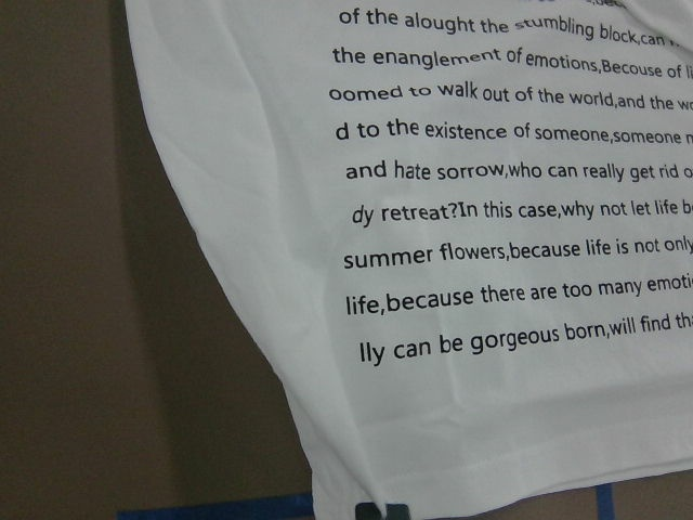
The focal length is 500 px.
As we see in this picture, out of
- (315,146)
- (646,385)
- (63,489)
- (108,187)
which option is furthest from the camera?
(646,385)

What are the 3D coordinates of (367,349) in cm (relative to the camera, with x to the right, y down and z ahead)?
(1.0, 4.1, 23.9)

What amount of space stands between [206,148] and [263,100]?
39mm

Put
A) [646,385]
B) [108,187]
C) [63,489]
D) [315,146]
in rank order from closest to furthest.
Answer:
1. [63,489]
2. [108,187]
3. [315,146]
4. [646,385]

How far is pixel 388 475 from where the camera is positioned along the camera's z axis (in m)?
0.234

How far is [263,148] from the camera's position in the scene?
243mm

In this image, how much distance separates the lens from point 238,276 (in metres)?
0.215

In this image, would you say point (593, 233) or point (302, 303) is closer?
point (302, 303)

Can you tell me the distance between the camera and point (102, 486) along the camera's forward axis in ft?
0.683

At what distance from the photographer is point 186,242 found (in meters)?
0.234

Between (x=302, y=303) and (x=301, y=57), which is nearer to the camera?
(x=302, y=303)

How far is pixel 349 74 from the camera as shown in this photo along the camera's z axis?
0.863ft

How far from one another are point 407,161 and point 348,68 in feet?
0.191

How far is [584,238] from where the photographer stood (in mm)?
278

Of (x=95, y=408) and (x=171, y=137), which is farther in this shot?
(x=171, y=137)

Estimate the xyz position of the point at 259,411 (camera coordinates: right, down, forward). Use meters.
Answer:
(-0.040, 0.068, 0.230)

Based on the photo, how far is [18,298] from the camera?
0.213 meters

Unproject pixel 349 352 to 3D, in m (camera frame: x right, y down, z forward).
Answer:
(0.001, 0.042, 0.238)

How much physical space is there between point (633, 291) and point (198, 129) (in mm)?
247

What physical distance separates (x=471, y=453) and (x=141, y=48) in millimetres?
250

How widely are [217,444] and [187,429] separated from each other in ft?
0.047

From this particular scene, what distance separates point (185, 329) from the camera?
0.747ft

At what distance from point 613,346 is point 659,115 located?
0.147 metres
